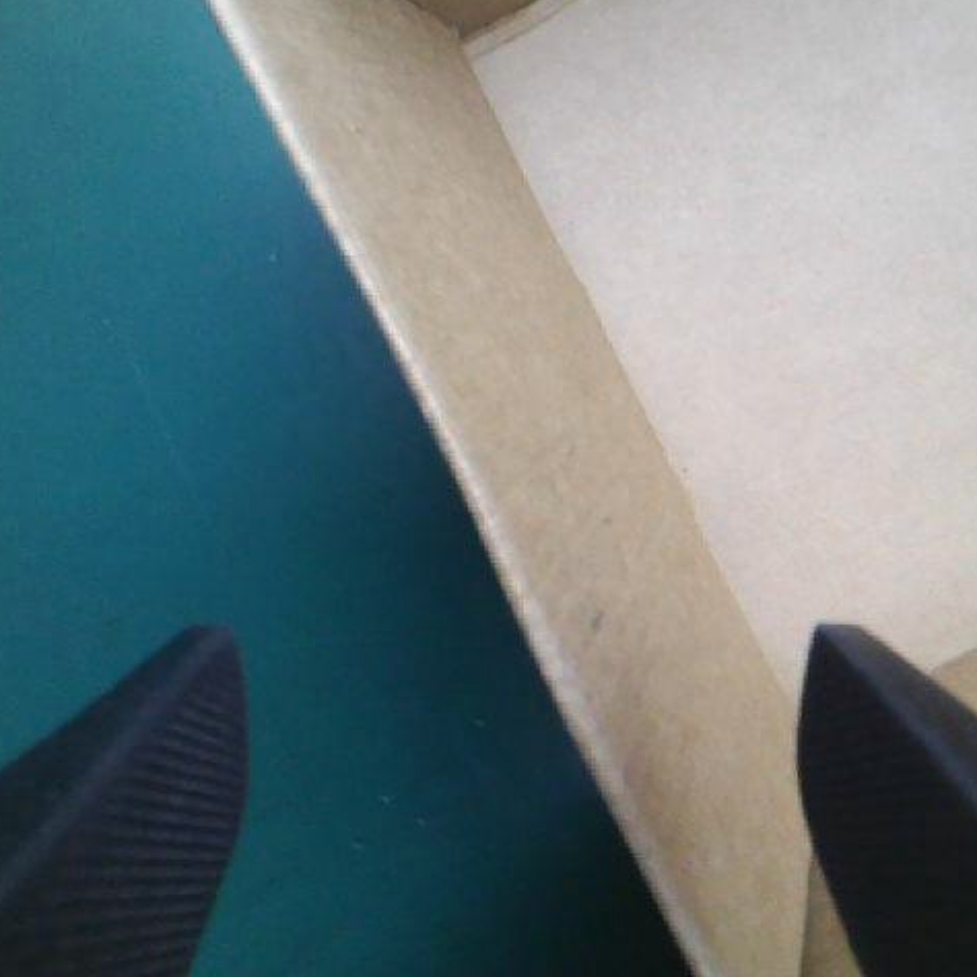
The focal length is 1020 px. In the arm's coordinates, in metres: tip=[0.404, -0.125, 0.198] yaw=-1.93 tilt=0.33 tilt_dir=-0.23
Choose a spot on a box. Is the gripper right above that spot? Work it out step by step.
Box: at (780, 297)
Spot straight below the gripper: (535, 697)
Error right in the image ≈ 0.054 m
Error up in the image ≈ 0.056 m
Image right, in the arm's axes = (cos(yaw), sin(yaw)) = (cos(-1.93), sin(-1.93)) = (-0.352, -0.936)
Image up, in the arm's axes = (-sin(yaw), cos(yaw)) = (0.936, -0.352)
Move = error right × image right + error up × image up = 0.054 × (-0.352, -0.936) + 0.056 × (0.936, -0.352) = (0.033, -0.070) m
Target = tip + move = (0.404, -0.125) + (0.033, -0.070) = (0.437, -0.195) m
Length of the move = √(0.033² + (-0.070)²) = 0.077 m
Lined up (within 0.02 m)? 0.077 ≥ 0.02, so no
